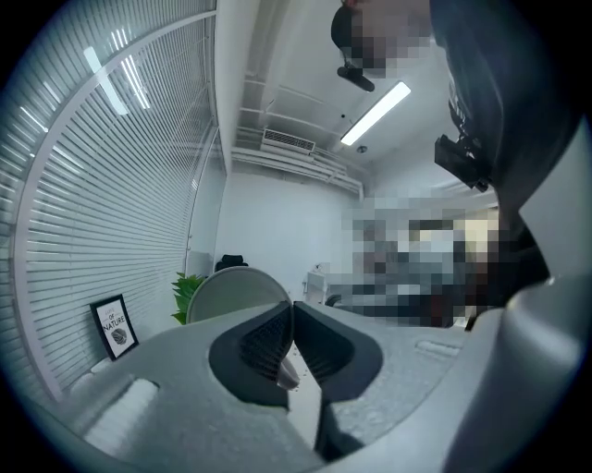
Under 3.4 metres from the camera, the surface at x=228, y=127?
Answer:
Yep
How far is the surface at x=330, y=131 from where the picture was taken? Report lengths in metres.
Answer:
1.906 metres
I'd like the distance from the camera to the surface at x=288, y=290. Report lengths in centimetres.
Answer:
249.8 centimetres
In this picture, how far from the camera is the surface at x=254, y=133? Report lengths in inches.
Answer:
86.0 inches
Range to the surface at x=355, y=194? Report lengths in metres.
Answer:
3.434 metres
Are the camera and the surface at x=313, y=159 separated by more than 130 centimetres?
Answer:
Yep
